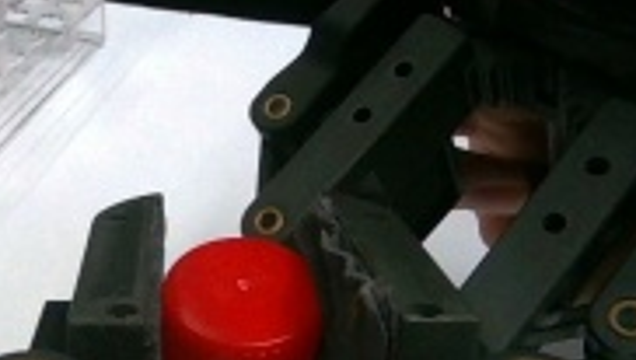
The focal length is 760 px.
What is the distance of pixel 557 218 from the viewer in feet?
0.38

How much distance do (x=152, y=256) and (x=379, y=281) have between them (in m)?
0.03

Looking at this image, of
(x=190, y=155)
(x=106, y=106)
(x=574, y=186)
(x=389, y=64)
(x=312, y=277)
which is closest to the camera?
(x=312, y=277)

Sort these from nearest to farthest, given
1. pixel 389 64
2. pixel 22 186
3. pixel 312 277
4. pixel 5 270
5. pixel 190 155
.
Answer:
pixel 312 277 → pixel 389 64 → pixel 5 270 → pixel 22 186 → pixel 190 155

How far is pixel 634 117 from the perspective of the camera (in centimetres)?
12.2

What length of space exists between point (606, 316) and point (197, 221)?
0.835 feet

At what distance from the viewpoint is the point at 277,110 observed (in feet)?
0.47

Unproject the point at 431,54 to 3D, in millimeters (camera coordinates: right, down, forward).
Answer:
(19, -22, 141)

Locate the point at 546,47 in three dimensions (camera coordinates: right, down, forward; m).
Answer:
(0.036, -0.021, 0.135)

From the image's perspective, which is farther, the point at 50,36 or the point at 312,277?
the point at 50,36

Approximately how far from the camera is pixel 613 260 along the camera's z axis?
0.12m

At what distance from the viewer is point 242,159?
38.7 cm

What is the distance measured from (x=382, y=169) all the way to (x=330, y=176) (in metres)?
0.01

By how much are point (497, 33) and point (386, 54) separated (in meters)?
0.02

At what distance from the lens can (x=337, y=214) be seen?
0.310ft

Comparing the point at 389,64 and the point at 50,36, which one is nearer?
the point at 389,64

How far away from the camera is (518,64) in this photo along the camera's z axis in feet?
0.47

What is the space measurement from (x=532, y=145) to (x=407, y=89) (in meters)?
0.04

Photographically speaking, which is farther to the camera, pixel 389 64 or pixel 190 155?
pixel 190 155

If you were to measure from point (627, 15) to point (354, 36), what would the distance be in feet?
0.14

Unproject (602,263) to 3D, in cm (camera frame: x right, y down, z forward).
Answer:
(4.0, 1.2, 11.7)

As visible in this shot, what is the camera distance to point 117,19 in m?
0.51

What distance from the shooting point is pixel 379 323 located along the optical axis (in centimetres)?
7.5
